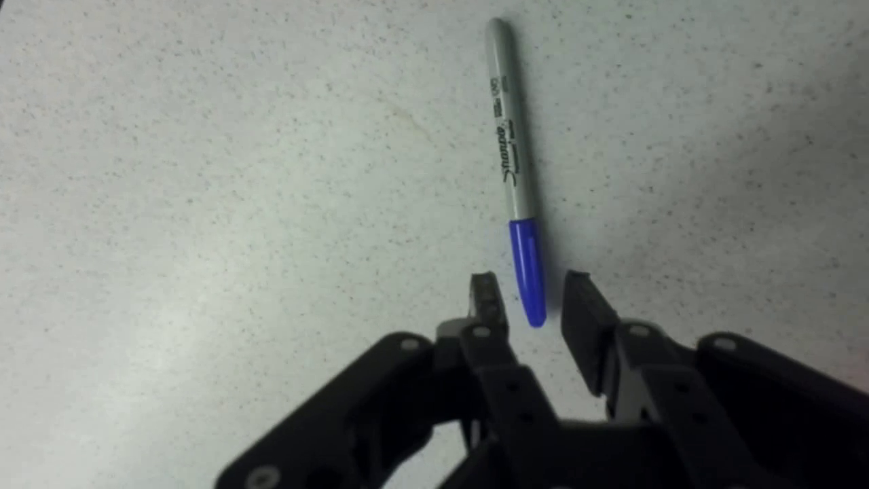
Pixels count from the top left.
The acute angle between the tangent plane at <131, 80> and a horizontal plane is 0°.
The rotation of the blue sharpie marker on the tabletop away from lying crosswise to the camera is 80°.
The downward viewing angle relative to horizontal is 72°.
